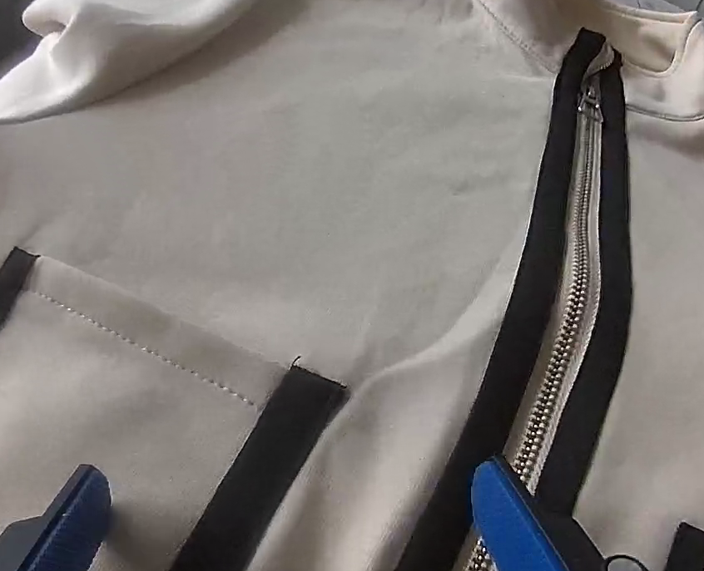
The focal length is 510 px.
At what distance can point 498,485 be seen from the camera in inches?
4.01

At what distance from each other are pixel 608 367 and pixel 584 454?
0.032 m

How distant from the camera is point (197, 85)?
0.686 feet

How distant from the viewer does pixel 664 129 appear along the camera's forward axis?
0.765 ft

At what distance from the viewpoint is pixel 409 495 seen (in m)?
0.122

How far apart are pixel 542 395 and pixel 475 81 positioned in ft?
0.534

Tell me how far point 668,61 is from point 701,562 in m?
0.292

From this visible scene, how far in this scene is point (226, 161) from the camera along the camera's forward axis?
186mm

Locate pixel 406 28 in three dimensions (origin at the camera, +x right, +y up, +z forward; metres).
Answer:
(0.033, 0.142, 0.258)

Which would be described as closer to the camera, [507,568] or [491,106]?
[507,568]

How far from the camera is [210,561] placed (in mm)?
110

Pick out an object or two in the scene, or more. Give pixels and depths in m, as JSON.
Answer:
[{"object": "cream jacket", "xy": [260, 217], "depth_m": 0.172}, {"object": "patch pocket", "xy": [127, 416], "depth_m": 0.128}, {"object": "black-edged metal zipper", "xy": [585, 250], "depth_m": 0.177}]

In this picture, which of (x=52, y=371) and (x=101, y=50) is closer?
(x=52, y=371)

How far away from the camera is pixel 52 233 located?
160 millimetres

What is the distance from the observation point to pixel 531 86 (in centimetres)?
23.4

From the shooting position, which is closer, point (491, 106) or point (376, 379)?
point (376, 379)

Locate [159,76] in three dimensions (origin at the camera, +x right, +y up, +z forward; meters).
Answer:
(-0.084, 0.097, 0.208)

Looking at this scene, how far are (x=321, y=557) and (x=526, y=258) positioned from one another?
0.381ft
